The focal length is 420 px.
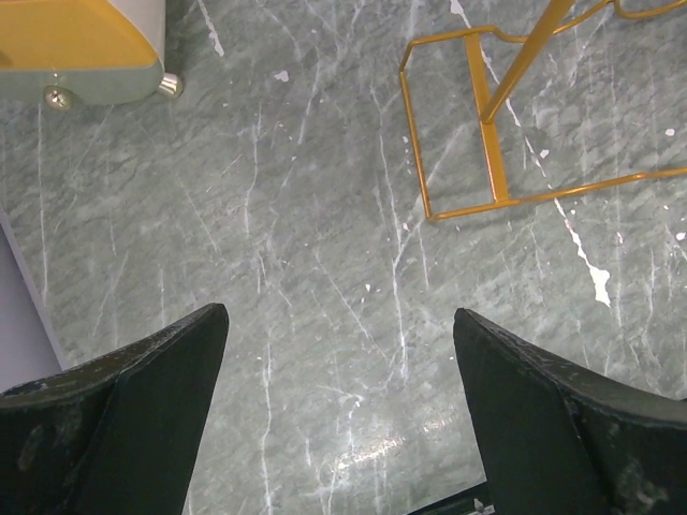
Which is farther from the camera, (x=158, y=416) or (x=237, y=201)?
(x=237, y=201)

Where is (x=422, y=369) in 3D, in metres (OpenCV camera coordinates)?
(0.075, 0.103, 0.394)

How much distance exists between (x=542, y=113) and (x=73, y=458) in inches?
16.89

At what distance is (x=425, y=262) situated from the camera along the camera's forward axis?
0.40m

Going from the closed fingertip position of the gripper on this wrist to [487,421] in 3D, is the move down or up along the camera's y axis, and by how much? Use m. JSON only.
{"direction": "down", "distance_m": 0.025}

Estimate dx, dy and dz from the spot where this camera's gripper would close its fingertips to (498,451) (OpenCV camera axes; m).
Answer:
(0.038, 0.030, -0.044)

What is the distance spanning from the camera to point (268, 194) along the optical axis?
409 millimetres

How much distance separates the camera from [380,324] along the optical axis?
39.8cm

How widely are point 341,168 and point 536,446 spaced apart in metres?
0.34

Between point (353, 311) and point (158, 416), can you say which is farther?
point (353, 311)

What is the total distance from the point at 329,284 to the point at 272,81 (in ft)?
0.68

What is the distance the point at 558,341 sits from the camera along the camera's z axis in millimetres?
384

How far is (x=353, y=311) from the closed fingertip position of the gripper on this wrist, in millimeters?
253

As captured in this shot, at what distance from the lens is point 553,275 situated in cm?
38.5

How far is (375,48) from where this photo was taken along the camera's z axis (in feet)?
1.32

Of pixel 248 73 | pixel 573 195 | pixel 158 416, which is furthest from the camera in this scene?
pixel 248 73

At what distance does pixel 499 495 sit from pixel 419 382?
296 millimetres

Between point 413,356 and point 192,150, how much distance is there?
295mm

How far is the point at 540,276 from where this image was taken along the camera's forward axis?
1.267 feet

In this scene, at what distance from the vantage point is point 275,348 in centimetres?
40.7

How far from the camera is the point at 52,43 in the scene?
0.955ft

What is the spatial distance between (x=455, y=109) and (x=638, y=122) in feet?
0.54

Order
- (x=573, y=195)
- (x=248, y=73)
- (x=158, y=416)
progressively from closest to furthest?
(x=158, y=416), (x=573, y=195), (x=248, y=73)

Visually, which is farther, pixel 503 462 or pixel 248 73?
pixel 248 73

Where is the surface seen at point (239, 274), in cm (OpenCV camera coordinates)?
(-10.0, 1.4, 41.1)

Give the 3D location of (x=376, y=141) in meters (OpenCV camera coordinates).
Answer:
(0.032, -0.114, 0.401)

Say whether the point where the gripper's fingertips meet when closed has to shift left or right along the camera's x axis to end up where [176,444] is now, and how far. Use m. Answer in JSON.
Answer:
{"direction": "left", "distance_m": 0.044}
